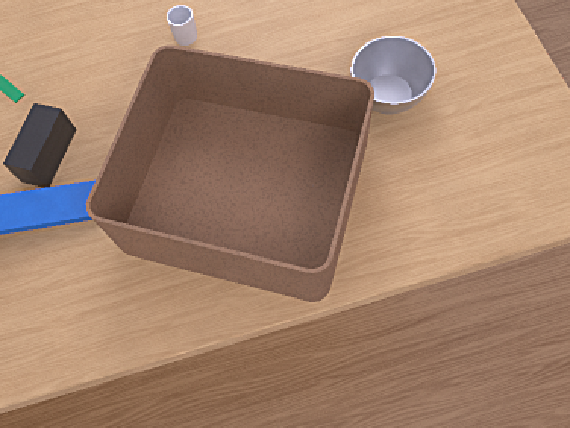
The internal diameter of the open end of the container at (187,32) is 3.3 cm.
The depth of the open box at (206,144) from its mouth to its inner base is 10.3 cm.
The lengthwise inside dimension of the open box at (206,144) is 26.3 cm.
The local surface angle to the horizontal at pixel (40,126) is 0 degrees.
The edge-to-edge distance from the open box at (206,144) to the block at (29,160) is 11.9 cm.
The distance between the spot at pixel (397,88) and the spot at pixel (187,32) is 30.4 cm.
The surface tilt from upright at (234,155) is 90 degrees.
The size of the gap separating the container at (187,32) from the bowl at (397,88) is 23.7 cm.
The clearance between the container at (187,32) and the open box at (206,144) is 9.0 cm.
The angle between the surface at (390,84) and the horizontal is 0 degrees.
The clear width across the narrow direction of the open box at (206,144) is 23.0 cm.
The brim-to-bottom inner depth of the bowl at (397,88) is 5.1 cm.
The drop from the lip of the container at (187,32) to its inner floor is 3.5 cm.
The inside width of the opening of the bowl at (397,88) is 9.9 cm.
